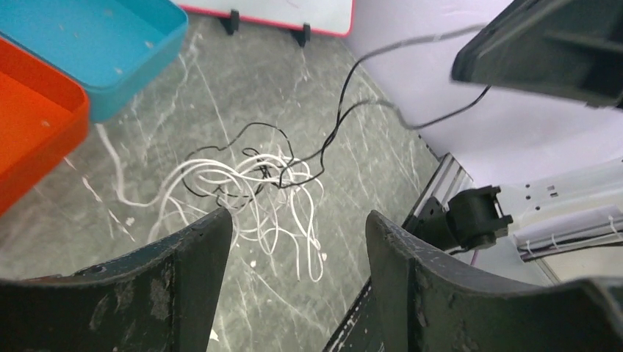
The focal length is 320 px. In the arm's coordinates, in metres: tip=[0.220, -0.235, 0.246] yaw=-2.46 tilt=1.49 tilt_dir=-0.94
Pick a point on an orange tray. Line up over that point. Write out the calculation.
Orange tray: at (44, 100)
Going straight down, the gripper lands at: (178, 304)
Gap right in the image ≈ -0.181 m
Gap up in the image ≈ 0.178 m
Image right, in the arm's axes = (cos(yaw), sin(yaw)) = (cos(-2.46), sin(-2.46)) = (-0.777, -0.630)
Image up, in the arm's axes = (-sin(yaw), cos(yaw)) = (0.630, -0.777)
Move = gap right · image right + gap up · image up = -0.181 · (-0.777, -0.630) + 0.178 · (0.630, -0.777) = (0.253, -0.024) m
Target = tip + move = (0.220, -0.235) + (0.253, -0.024) = (0.473, -0.259) m
Length of the move = √(0.253² + (-0.024)²) = 0.254 m
Lined up to begin with (within 0.02 m)? 0.254 ≥ 0.02, so no
